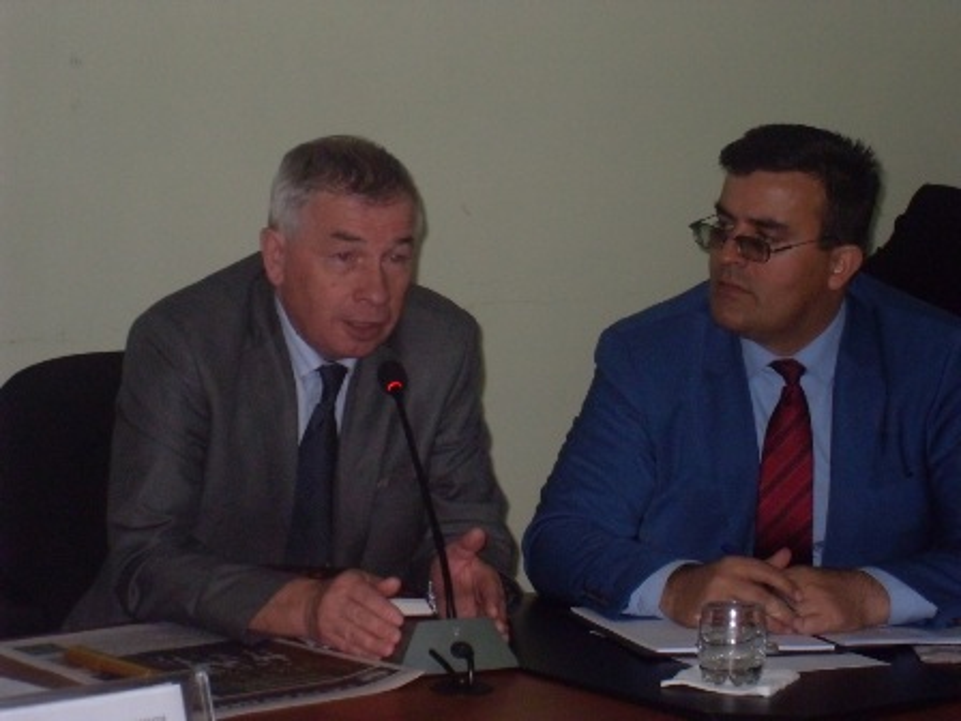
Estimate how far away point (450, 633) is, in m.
3.15
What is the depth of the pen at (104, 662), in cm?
313.8
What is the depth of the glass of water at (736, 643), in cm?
311.4
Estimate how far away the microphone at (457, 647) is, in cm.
321.6
